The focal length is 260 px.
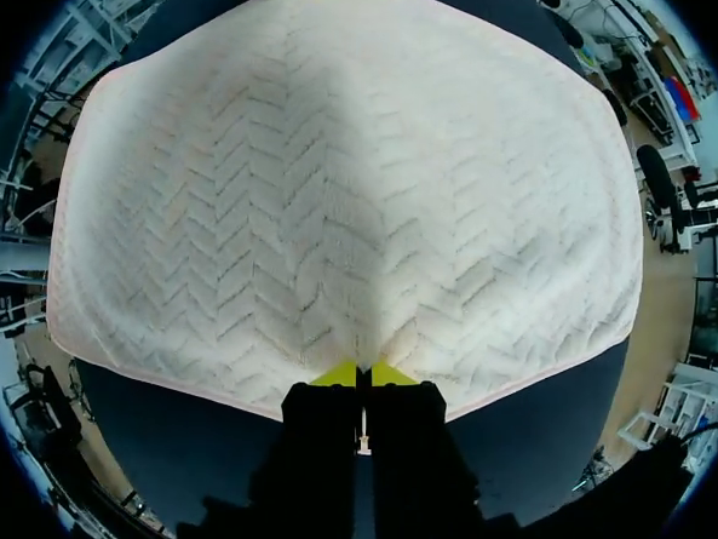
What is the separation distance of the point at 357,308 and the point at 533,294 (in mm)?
128

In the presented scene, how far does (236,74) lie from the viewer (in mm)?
148

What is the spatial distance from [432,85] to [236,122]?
14.9cm

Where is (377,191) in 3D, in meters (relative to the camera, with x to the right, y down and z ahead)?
(0.011, -0.047, 0.151)

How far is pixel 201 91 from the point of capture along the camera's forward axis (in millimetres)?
148

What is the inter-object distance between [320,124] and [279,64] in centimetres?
7.7

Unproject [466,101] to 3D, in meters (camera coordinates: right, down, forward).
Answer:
(0.082, -0.130, 0.152)

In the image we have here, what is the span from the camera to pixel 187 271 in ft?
0.495

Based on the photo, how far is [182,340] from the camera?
151 mm

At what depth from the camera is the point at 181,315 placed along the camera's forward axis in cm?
15.1

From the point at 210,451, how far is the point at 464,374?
0.222 m

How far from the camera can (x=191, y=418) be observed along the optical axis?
0.497 ft

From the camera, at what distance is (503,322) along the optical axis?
15.4cm

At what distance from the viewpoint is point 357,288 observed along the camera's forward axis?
0.152 metres

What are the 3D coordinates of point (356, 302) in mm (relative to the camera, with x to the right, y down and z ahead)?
(-1, 20, 152)

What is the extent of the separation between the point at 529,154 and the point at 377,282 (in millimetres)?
159

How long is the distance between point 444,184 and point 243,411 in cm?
21.1

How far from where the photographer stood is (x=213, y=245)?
151mm
